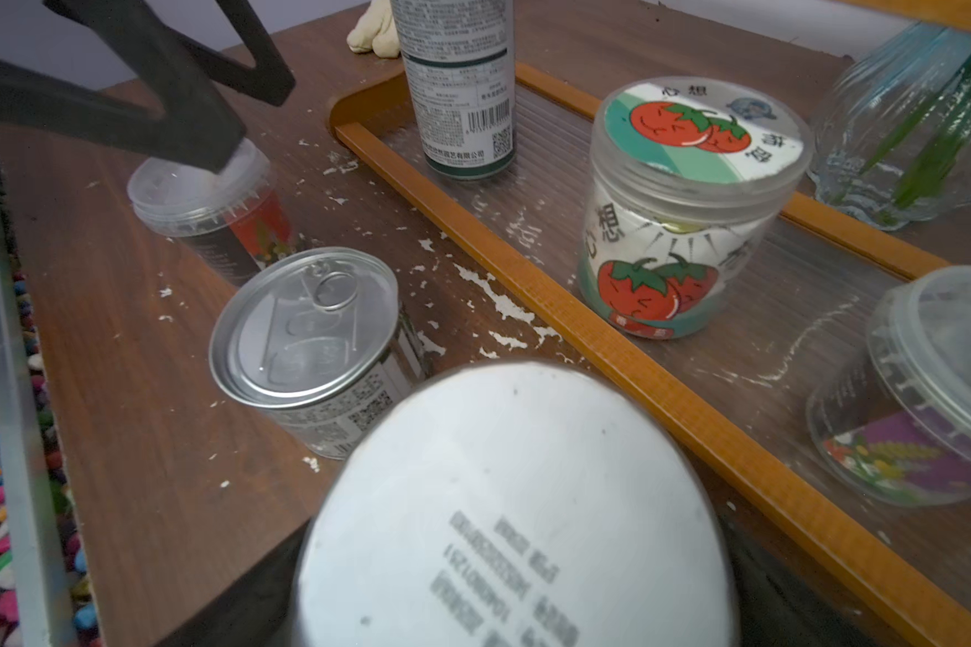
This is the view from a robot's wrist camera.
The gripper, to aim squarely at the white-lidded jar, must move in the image up.
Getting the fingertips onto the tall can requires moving 3.6 cm left, 10.7 cm up and 19.7 cm forward.
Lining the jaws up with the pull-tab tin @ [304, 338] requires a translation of 8.5 cm left and 1.7 cm up.
